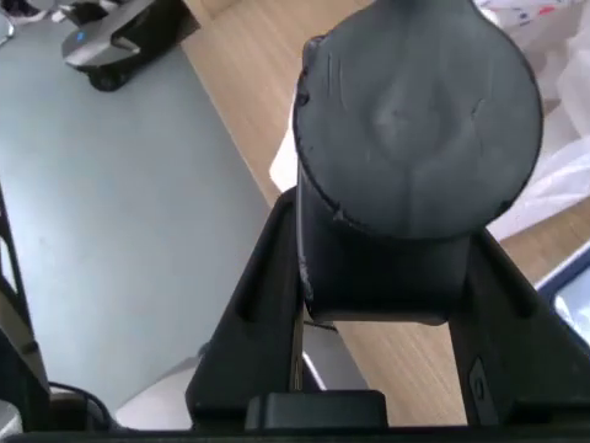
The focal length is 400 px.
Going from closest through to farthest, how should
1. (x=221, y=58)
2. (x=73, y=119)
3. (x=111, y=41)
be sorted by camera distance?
(x=221, y=58) → (x=111, y=41) → (x=73, y=119)

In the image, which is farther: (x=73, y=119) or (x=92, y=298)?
(x=73, y=119)

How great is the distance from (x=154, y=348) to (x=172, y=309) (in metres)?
0.132

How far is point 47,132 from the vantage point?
2.040 meters

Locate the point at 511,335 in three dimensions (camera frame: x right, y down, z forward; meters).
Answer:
(0.041, 0.022, 0.073)

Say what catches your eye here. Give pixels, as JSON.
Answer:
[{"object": "container", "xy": [413, 111]}]

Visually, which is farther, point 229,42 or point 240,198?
point 240,198

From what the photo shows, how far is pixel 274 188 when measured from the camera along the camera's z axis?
47.3 cm

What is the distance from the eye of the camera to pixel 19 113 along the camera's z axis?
7.214 ft

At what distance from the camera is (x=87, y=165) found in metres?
1.829

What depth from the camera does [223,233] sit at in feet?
4.686

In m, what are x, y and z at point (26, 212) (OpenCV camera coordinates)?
(-1.143, -0.040, 1.837)

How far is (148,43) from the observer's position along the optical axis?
1774 mm

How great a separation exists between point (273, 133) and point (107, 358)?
1194 mm

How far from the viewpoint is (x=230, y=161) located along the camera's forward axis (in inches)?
61.06

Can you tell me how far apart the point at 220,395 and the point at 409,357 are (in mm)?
305

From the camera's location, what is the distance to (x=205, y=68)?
62.5cm

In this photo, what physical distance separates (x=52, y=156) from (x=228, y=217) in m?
1.042
